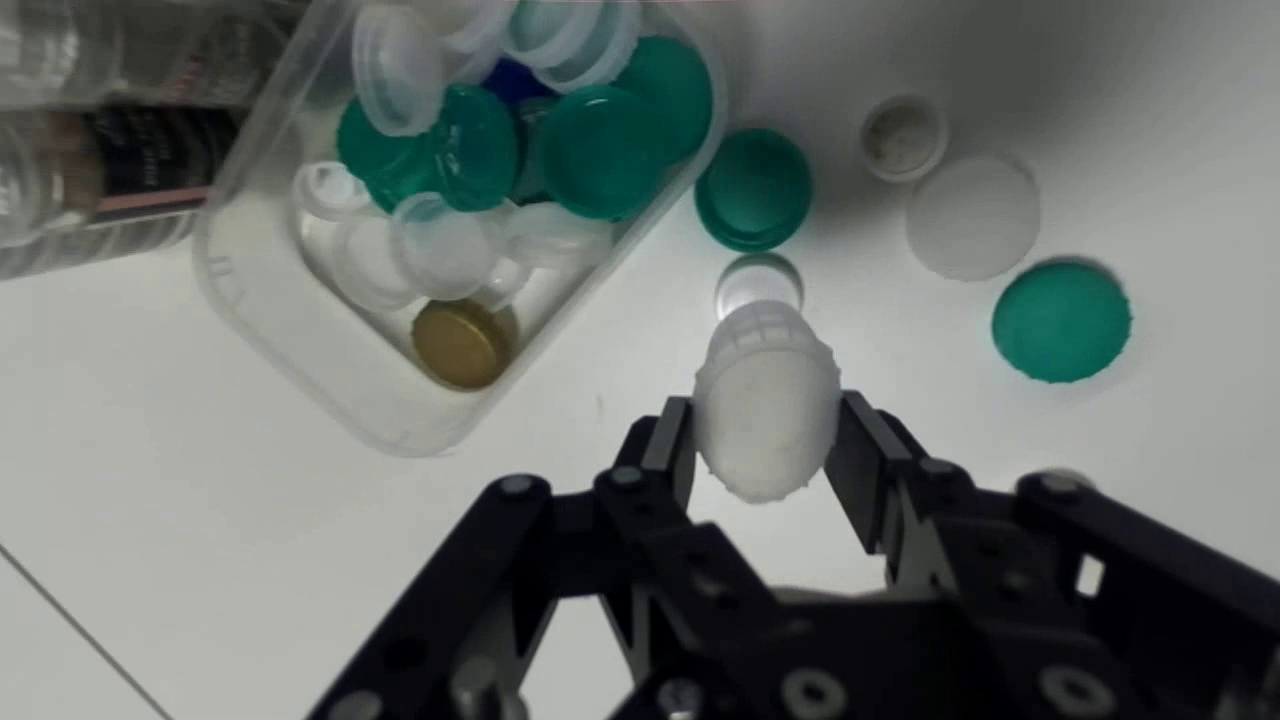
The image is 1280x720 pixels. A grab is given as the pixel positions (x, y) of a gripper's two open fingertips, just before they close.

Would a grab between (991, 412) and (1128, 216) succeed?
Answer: Yes

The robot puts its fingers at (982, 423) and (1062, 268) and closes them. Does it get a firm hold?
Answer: No

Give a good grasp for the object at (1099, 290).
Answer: [[1012, 397], [1111, 240]]

